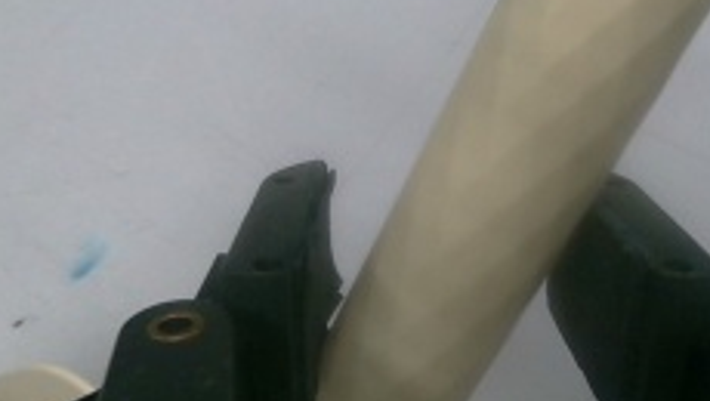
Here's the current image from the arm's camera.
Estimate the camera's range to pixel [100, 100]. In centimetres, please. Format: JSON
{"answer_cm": 21.6}
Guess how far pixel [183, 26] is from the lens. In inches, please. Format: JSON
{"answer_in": 8.9}
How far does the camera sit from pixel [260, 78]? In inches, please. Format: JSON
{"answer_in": 8.3}
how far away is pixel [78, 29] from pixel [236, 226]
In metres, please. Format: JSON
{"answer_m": 0.099}
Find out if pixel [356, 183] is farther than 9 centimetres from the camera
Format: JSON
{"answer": true}
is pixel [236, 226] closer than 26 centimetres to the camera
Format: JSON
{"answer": true}
